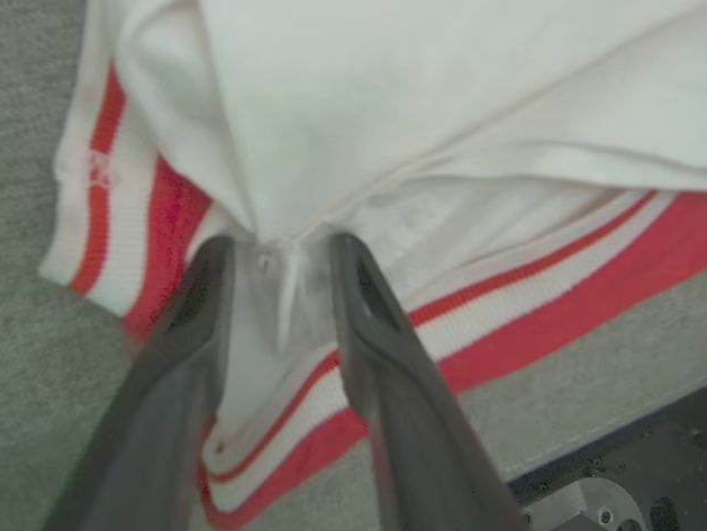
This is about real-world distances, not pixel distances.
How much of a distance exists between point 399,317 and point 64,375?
5.9 cm

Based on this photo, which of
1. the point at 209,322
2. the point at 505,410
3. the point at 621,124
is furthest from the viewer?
the point at 505,410

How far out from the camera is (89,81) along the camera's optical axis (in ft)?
0.269

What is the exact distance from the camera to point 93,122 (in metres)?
0.083

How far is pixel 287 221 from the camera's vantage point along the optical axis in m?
0.096

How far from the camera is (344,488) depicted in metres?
0.125

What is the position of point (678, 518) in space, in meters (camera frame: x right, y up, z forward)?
(0.238, -0.186, 0.457)

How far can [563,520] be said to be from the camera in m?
0.403

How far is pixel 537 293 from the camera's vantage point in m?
0.122

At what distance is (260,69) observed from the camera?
0.278 ft

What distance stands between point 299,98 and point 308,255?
2.8 cm

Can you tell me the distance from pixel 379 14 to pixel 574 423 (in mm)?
111

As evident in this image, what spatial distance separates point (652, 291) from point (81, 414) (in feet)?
0.417

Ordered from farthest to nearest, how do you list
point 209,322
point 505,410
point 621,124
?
point 505,410, point 621,124, point 209,322

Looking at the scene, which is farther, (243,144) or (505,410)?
(505,410)

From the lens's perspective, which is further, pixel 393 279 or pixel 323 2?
pixel 393 279

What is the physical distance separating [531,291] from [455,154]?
0.115 feet

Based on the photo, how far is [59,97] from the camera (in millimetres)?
82

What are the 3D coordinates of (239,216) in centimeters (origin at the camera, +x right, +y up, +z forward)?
(-1.9, 0.8, 9.2)

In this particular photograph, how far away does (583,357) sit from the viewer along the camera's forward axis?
143 millimetres

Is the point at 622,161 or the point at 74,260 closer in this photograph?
the point at 74,260

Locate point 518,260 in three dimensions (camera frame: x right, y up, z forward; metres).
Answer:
(0.034, 0.001, 0.121)

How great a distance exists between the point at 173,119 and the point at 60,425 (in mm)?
59
